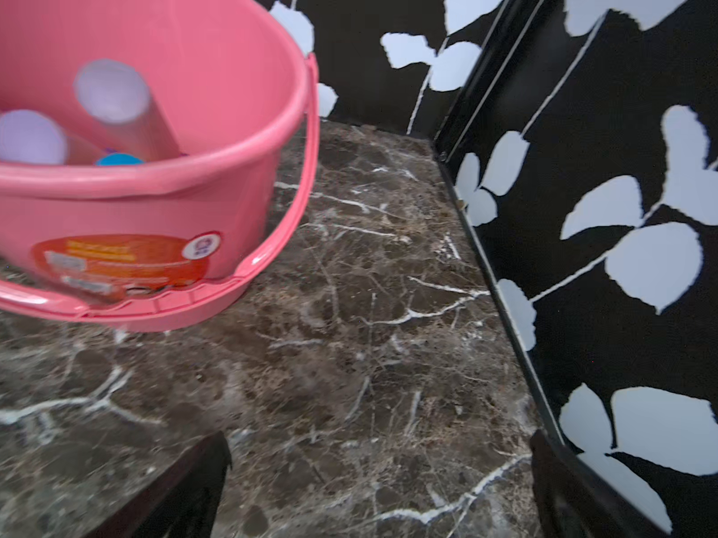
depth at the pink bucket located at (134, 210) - 136 mm.
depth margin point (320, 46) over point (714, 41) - 195 mm.
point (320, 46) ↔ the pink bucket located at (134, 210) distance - 412 mm.
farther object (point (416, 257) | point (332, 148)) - Point (332, 148).
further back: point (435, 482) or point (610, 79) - Point (610, 79).
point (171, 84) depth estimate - 254 mm.
